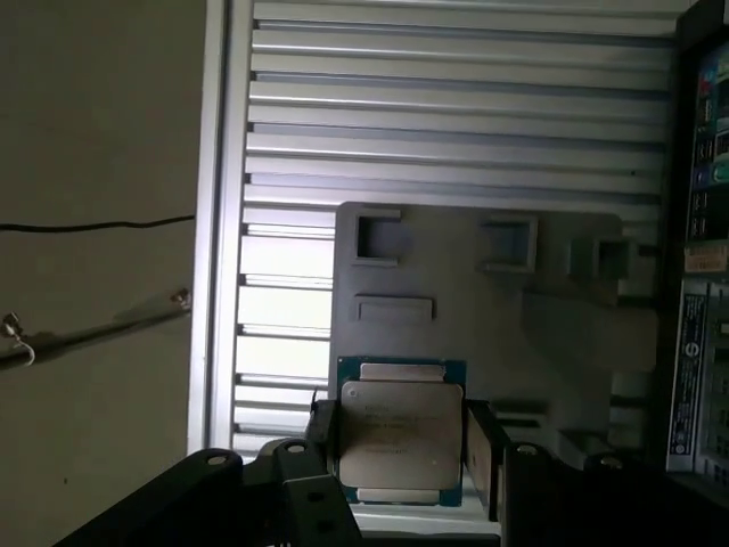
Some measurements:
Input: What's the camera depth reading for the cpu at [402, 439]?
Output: The distance between the camera and the cpu at [402, 439] comes out to 15.5 cm.
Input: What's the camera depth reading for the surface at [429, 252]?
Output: The distance between the camera and the surface at [429, 252] comes out to 34.2 cm.
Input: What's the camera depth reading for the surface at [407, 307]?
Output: The distance between the camera and the surface at [407, 307] comes out to 33.5 cm.
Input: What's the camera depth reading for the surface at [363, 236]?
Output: The distance between the camera and the surface at [363, 236] comes out to 33.6 cm.
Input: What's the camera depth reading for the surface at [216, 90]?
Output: The distance between the camera and the surface at [216, 90] comes out to 34.7 cm.
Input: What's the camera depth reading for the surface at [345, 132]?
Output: The distance between the camera and the surface at [345, 132] comes out to 34.8 cm.
